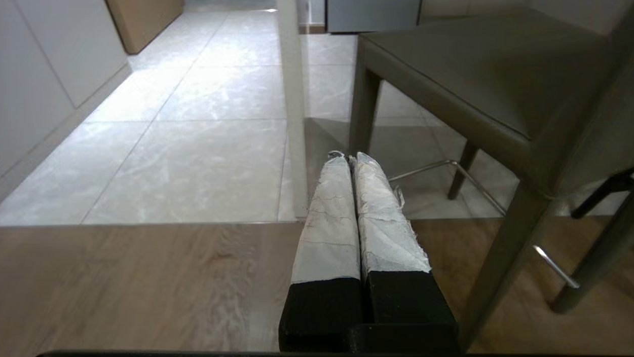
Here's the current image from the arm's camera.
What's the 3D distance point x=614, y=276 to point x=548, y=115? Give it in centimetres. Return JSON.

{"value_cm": 74.5}

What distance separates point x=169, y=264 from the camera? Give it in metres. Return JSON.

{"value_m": 0.862}

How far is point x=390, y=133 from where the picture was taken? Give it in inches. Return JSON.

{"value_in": 51.9}

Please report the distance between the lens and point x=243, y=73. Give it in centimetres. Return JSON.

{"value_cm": 176.5}

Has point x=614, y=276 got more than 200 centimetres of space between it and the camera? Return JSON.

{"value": false}

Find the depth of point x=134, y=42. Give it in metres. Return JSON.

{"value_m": 1.977}

